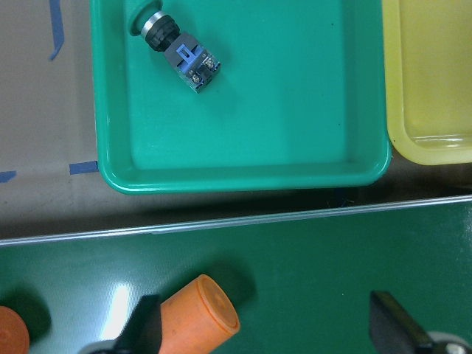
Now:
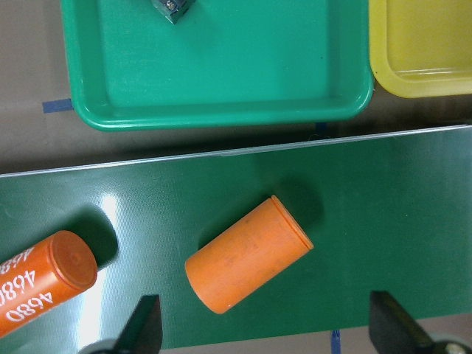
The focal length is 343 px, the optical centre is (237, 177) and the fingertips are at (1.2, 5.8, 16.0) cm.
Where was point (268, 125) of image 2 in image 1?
[287, 189]
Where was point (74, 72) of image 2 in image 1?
[102, 138]
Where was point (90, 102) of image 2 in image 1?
[115, 166]
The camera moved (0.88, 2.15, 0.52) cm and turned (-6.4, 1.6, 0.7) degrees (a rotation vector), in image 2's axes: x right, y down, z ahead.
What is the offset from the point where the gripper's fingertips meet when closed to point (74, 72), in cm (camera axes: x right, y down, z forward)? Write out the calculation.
In image 1: (102, 138)
Lens distortion: small
Corrected for the turn = (102, 138) rotated by (6.4, -1.6, -0.7) degrees = (87, 100)
Disparity in y = 100 − 72 = 28 px
Pixels from centre = 100 − 177 = -77 px
Depth = (focal length × move down − pixels from centre × move ahead) / disparity = (343 × 2.15 − (-77) × 0.52) / 28 = (737.45 − (-40.04)) / 28 = 777.49 / 28 = 27.8 cm
Right of the camera = (x − centre x) × depth / focal length = (74 − 237) × 27.8 / 343 = -13.2 cm
Down from the camera = (y − centre y) × depth / focal length = (72 − 177) × 27.8 / 343 = -8.5 cm
From the fingertips = (right, down, depth) − fingertips = (-13.2, -8.5, 27.8) − (1.2, 5.8, 16.0) = (-14.4, -14.3, 11.8) cm
Between the fingers? no
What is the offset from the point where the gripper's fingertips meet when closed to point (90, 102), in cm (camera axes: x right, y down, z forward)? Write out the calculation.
In image 1: (115, 166)
Lens distortion: small
Corrected for the turn = (115, 166) rotated by (6.4, -1.6, -0.7) degrees = (102, 129)
Disparity in y = 129 − 102 = 27 px
Pixels from centre = 129 − 177 = -48 px
Depth = (focal length × move down − pixels from centre × move ahead) / disparity = (343 × 2.15 − (-48) × 0.52) / 27 = (737.45 − (-24.96)) / 27 = 762.41 / 27 = 28.2 cm
Right of the camera = (x − centre x) × depth / focal length = (90 − 237) × 28.2 / 343 = -12.1 cm
Down from the camera = (y − centre y) × depth / focal length = (102 − 177) × 28.2 / 343 = -6.2 cm
From the fingertips = (right, down, depth) − fingertips = (-12.1, -6.2, 28.2) − (1.2, 5.8, 16.0) = (-13.3, -12.0, 12.2) cm
Between the fingers? no
